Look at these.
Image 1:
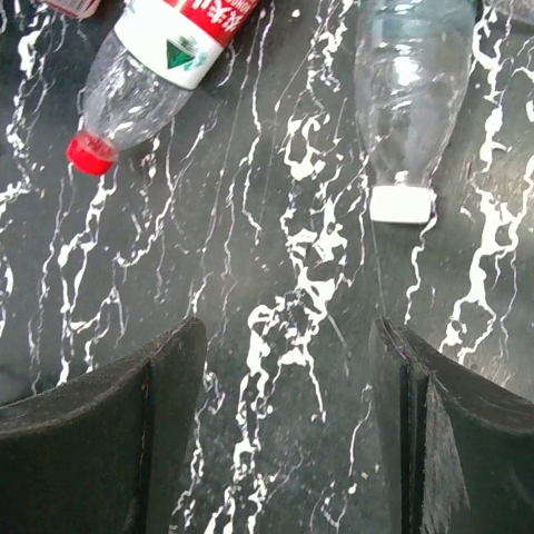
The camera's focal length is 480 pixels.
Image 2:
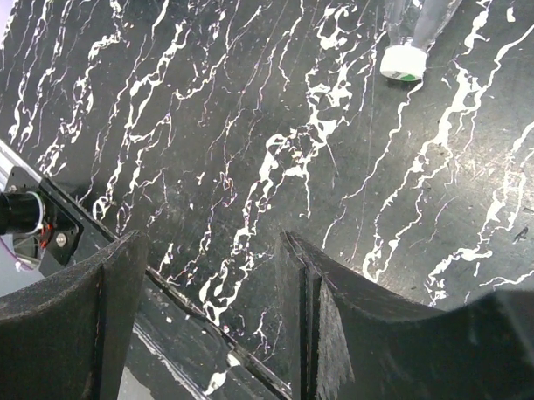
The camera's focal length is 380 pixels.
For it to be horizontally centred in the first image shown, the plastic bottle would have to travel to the left.
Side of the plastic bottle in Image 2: right.
